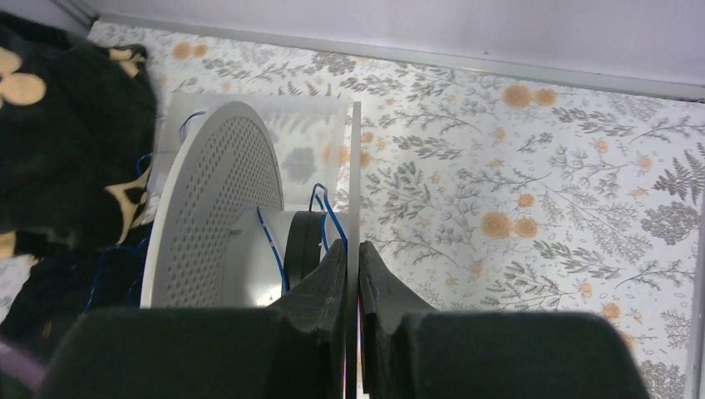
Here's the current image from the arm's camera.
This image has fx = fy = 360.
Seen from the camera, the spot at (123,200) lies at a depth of 55.7 centimeters.
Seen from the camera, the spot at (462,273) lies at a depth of 49.9 centimeters.
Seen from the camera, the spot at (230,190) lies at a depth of 16.9 centimeters.
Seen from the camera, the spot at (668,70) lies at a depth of 50.0 centimeters.
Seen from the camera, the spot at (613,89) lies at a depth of 52.3 centimeters.
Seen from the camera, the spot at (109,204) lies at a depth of 53.9 centimeters.
